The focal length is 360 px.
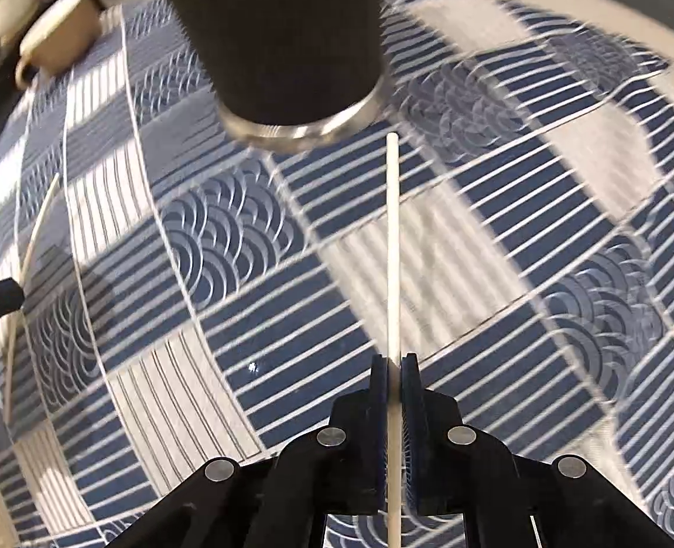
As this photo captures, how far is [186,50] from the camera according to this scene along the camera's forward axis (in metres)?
0.259

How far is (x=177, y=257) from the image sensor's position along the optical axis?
0.655 feet

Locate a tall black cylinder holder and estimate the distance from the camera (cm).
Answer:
(276, 4), 13.3 cm

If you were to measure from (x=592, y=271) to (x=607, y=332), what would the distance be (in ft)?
0.117

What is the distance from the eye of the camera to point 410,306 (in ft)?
0.568

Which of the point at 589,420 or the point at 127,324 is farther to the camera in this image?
the point at 127,324

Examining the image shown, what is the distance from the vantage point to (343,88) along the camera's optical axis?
0.640ft

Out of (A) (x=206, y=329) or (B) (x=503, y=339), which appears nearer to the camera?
(B) (x=503, y=339)

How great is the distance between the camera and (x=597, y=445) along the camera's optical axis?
13.7 centimetres

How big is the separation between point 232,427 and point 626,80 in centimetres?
37.5

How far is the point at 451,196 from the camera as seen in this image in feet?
0.610

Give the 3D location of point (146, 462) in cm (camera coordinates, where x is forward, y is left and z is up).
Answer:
(16.9, 11.5, -10.7)

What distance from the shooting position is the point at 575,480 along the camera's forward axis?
0.179ft

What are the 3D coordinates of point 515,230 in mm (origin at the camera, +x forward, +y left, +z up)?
(176, -95, 24)

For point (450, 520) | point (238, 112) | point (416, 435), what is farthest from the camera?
point (238, 112)

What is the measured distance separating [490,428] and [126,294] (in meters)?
0.219

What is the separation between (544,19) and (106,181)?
0.387m

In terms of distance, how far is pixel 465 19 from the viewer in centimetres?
22.8
